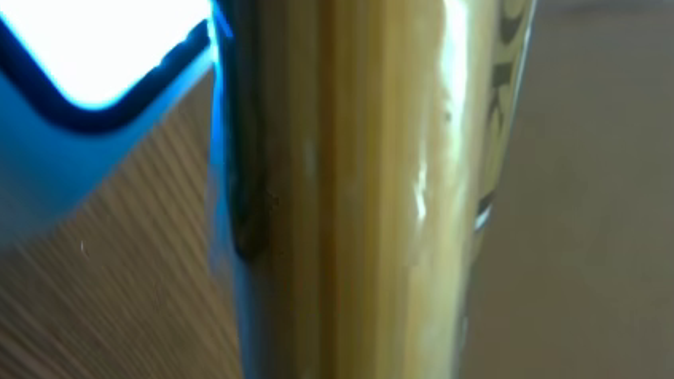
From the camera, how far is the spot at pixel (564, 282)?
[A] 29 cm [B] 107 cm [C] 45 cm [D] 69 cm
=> A
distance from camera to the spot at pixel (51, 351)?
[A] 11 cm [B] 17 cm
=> B
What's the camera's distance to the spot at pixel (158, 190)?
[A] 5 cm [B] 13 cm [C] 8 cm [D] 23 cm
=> D
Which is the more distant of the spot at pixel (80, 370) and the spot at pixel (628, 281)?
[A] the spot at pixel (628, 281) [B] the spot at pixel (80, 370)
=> A
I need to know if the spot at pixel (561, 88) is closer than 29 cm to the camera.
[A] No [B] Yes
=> B
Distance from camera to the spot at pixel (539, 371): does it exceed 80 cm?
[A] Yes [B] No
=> B
